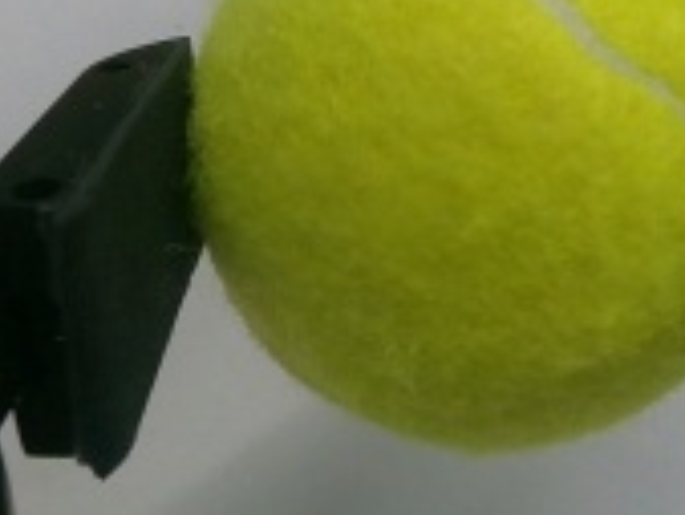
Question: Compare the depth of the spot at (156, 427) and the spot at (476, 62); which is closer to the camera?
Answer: The spot at (476, 62).

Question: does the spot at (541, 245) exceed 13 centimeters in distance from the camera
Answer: No.

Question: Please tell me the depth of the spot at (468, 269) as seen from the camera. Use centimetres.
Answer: About 8.4 centimeters.

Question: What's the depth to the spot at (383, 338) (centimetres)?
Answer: About 9.0 centimeters.

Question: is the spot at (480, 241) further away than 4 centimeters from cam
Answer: Yes.

